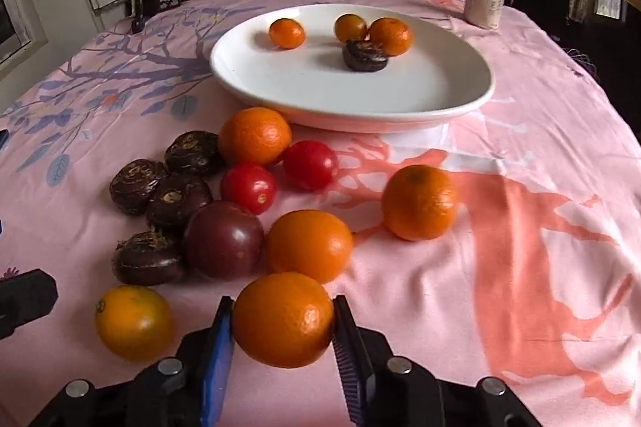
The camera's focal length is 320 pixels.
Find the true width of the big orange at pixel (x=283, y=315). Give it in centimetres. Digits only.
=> 3.4
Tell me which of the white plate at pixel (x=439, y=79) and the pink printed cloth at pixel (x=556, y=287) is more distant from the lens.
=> white plate
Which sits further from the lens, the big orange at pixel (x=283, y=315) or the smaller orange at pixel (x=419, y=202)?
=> smaller orange
